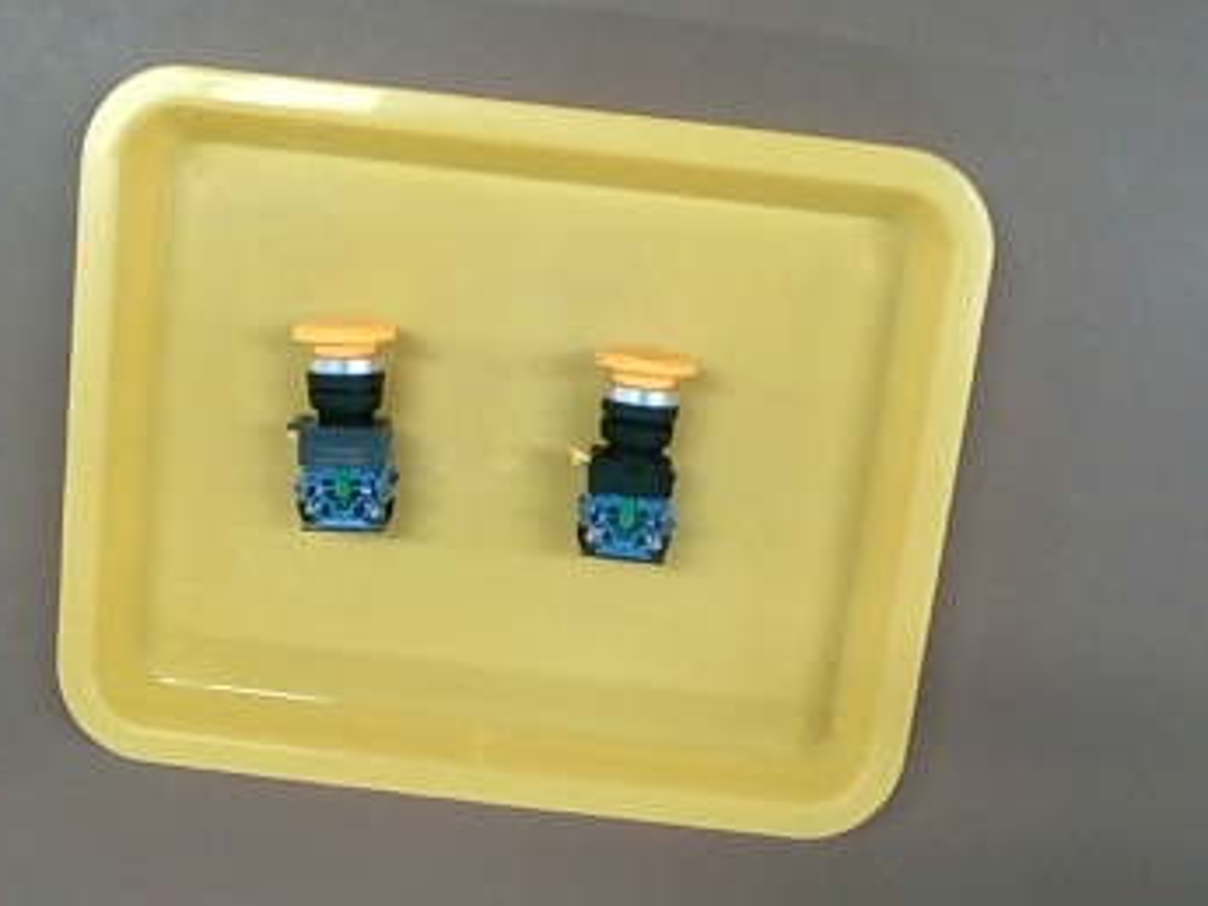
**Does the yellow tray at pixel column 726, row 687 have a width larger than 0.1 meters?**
Yes

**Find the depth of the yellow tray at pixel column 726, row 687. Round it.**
0.55 meters

